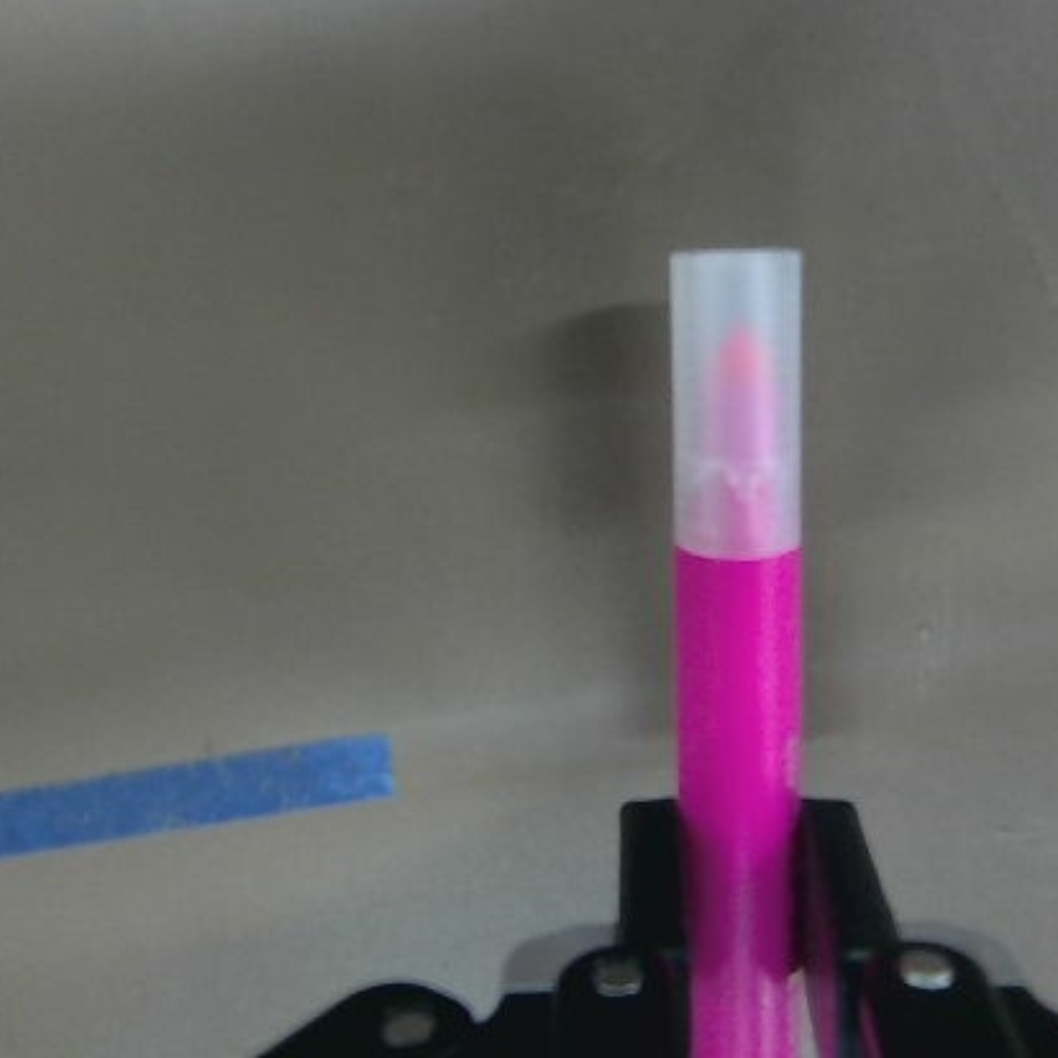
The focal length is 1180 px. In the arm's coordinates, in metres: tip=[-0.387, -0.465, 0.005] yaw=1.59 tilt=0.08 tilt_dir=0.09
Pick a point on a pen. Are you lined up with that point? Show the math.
Pen: at (736, 316)
Where the gripper would land: (736, 872)
Offset right in the picture: about 0.000 m
Offset up in the picture: about 0.076 m
Picture right, in the arm's axes = (cos(yaw), sin(yaw)) = (cos(1.59), sin(1.59)) = (-0.019, 1.000)
Picture up, in the arm's axes = (-sin(yaw), cos(yaw)) = (-1.000, -0.019)
Move = offset right * picture right + offset up * picture up = 0.000 * (-0.019, 1.000) + 0.076 * (-1.000, -0.019) = (-0.076, -0.001) m
Goal = tip + move = (-0.387, -0.465) + (-0.076, -0.001) = (-0.463, -0.466) m
Length of the move = sqrt((-0.076)^2 + (-0.001)^2) = 0.076 m
Lined up (within 0.02 m)? 0.076 >= 0.02, so no
